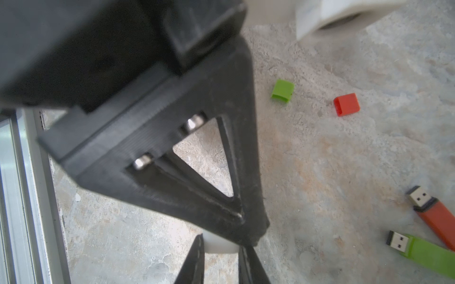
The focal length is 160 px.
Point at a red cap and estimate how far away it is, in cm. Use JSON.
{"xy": [346, 104], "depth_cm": 15.1}
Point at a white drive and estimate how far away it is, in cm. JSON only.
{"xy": [220, 243], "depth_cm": 8.8}
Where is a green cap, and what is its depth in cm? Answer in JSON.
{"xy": [283, 89], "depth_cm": 15.8}
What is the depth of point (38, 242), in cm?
17.0
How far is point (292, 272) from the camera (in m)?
0.14
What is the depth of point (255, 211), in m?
0.08
